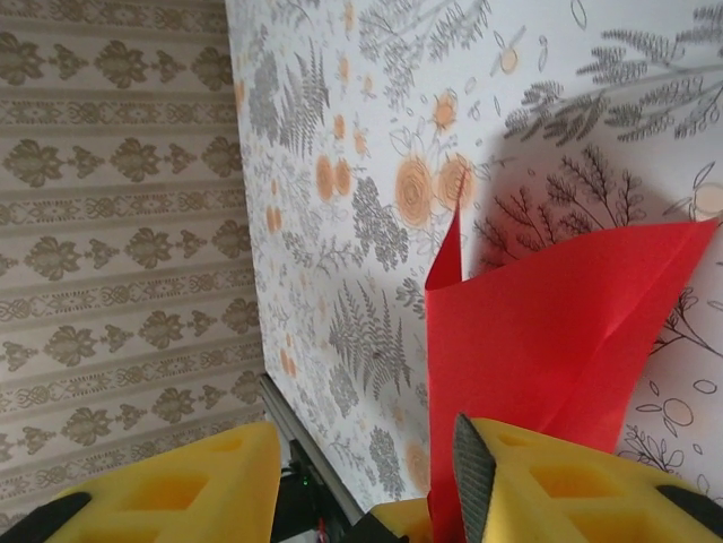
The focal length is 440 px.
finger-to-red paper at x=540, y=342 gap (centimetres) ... 9.1
